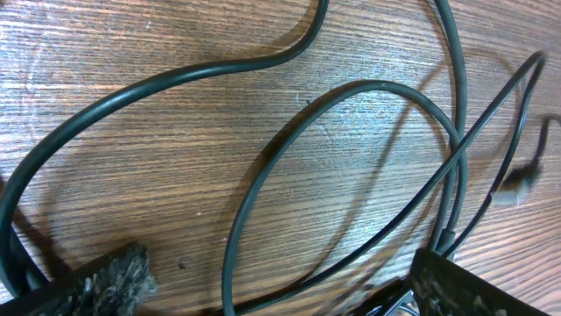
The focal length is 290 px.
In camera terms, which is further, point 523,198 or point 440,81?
point 523,198

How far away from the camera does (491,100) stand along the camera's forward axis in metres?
0.154

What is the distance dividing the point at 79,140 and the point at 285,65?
0.225ft

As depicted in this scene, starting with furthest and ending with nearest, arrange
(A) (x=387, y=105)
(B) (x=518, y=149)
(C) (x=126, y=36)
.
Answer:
(B) (x=518, y=149) > (A) (x=387, y=105) > (C) (x=126, y=36)

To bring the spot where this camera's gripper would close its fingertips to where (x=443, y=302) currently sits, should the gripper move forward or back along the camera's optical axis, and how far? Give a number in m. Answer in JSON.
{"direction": "back", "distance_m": 0.017}

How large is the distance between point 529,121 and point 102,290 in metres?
0.231

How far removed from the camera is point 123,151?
0.087m

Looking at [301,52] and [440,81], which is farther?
[440,81]

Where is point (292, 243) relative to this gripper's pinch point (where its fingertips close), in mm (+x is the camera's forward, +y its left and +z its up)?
(27, -6, -3)

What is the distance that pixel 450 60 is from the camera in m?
0.134

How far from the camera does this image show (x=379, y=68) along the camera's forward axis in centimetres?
11.8

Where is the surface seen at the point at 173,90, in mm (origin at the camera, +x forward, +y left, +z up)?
(88, 33, 21)

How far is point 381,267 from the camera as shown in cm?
15.1

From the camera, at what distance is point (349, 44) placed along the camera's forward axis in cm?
10.9

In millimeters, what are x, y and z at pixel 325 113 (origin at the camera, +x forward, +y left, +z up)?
(113, -18, 18)

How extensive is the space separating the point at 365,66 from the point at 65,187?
113 mm

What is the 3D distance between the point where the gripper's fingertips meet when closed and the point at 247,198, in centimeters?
2.5

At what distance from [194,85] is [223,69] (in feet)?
0.035

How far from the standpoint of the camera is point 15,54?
7.1 cm

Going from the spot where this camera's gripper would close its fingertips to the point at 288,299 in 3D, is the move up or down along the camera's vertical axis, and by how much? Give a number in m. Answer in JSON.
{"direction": "down", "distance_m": 0.031}

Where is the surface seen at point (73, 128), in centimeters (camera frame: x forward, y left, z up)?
(7.8, 5.8, 0.8)

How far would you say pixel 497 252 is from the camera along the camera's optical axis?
200 millimetres

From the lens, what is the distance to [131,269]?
88mm

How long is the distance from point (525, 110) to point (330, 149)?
0.456 ft

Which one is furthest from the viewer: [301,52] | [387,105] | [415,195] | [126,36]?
[415,195]

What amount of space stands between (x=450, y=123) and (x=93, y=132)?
15.3 cm
